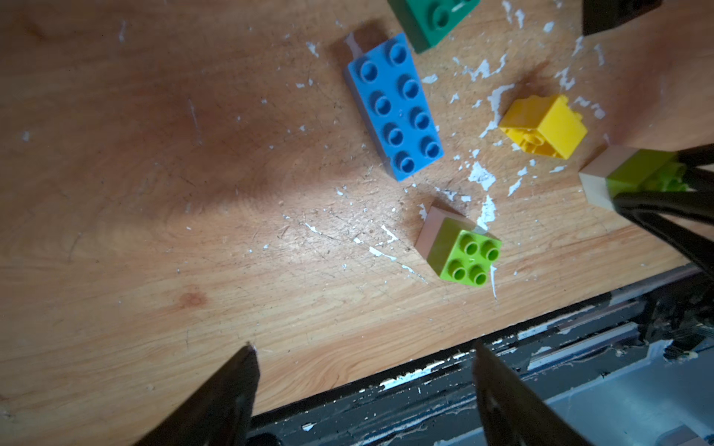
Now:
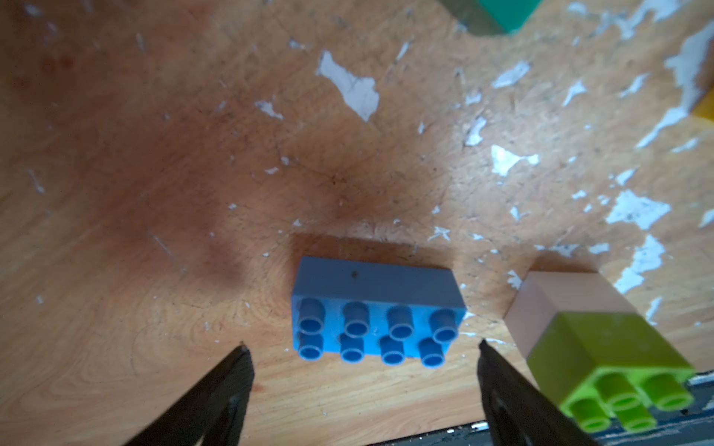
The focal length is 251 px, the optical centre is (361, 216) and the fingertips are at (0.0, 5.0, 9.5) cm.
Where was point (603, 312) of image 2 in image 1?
[469, 226]
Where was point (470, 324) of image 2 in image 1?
[393, 248]
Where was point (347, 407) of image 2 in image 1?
[280, 339]
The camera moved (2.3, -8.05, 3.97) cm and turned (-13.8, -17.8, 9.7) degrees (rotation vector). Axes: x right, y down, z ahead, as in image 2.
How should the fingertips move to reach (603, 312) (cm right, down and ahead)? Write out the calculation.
In image 1: (469, 226)
Lens distortion: small
Without the rotation = (469, 226) rotated by (13.8, 17.8, -9.7) degrees = (580, 129)
Shift in y = 129 - 312 = -183 px
Pixels from centre = 129 - 216 = -87 px
Depth = (focal length * move down - pixels from centre * move ahead) / shift = (251 * (-8.05) - (-87) * 3.97) / (-183) = (-2020.55 - (-345.39)) / (-183) = -1675.16 / (-183) = 9.2 cm
Right of the camera: about 8.9 cm
Down from the camera: about 3.3 cm
From the fingertips = (right, down, depth) - fingertips = (8.9, 3.3, 9.2) - (0.0, 5.0, 9.5) = (8.9, -1.7, -0.3) cm
Between the fingers? no
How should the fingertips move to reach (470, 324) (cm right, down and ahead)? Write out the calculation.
In image 1: (393, 248)
Lens distortion: small
Without the rotation = (393, 248) rotated by (13.8, 17.8, -9.7) degrees = (479, 174)
Shift in y = 174 - 324 = -150 px
Pixels from centre = 174 - 216 = -42 px
Depth = (focal length * move down - pixels from centre * move ahead) / shift = (251 * (-8.05) - (-42) * 3.97) / (-150) = (-2020.55 - (-166.74)) / (-150) = -1853.81 / (-150) = 12.4 cm
Right of the camera: about 5.3 cm
Down from the camera: about 5.0 cm
From the fingertips = (right, down, depth) - fingertips = (5.3, 5.0, 12.4) - (0.0, 5.0, 9.5) = (5.3, 0.0, 2.9) cm
Between the fingers? no
